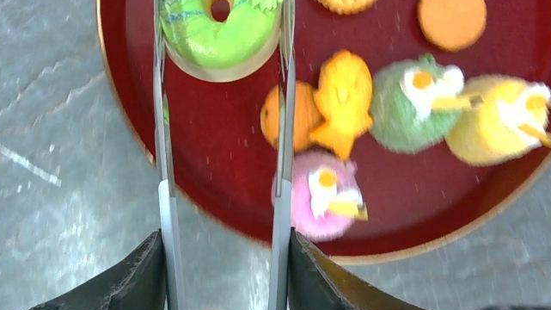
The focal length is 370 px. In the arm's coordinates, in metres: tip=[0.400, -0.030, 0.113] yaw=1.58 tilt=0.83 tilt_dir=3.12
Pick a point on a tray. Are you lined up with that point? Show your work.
Tray: pixel (432, 196)
Spot straight below the gripper: (225, 217)
Error right in the picture ≈ 0.141 m
Error up in the picture ≈ 0.011 m
Picture right, in the arm's axes = (cos(yaw), sin(yaw)) = (cos(1.58), sin(1.58)) = (-0.009, 1.000)
Picture up, in the arm's axes = (-sin(yaw), cos(yaw)) = (-1.000, -0.009)
Move = error right * picture right + error up * picture up = 0.141 * (-0.009, 1.000) + 0.011 * (-1.000, -0.009) = (-0.012, 0.141) m
New position = tip + move = (0.400, -0.030) + (-0.012, 0.141) = (0.388, 0.111) m
Distance to move = sqrt((-0.012)^2 + 0.141^2) = 0.142 m
Lined up (within 0.02 m)? 0.142 >= 0.02, so no
